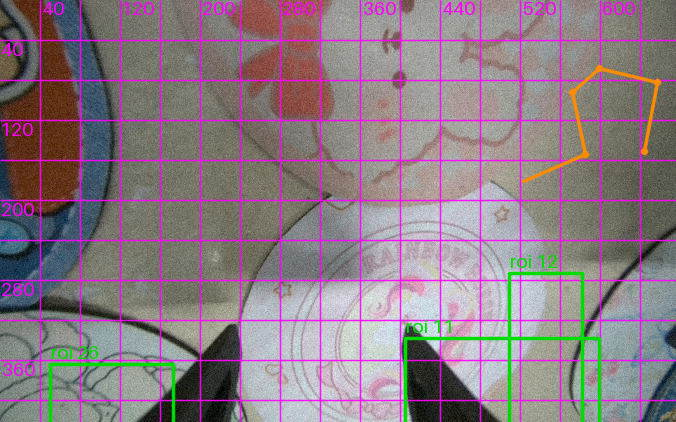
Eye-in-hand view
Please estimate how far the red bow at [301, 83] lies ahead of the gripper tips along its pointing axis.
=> 3.6cm
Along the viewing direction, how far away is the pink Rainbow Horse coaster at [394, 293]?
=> 12.4cm
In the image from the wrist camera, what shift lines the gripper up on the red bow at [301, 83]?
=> 1.1cm left, then 8.6cm up
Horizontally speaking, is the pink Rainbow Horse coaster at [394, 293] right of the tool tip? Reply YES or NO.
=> YES
